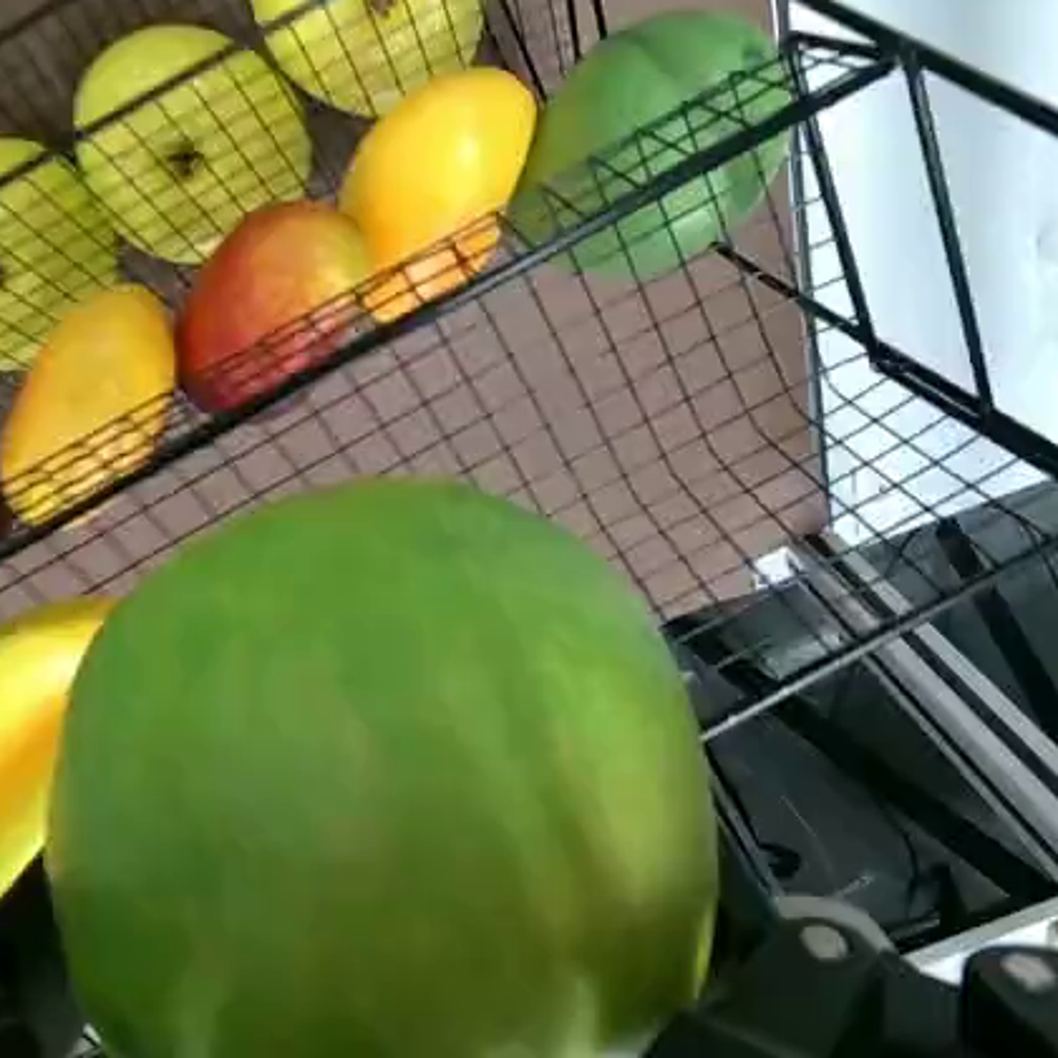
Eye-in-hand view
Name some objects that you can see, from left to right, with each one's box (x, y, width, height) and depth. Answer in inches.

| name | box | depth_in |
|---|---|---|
| green apple | [76, 25, 236, 237] | 17.3 |
| red mango | [176, 202, 194, 209] | 14.1 |
| yellow mango | [340, 68, 197, 254] | 14.1 |

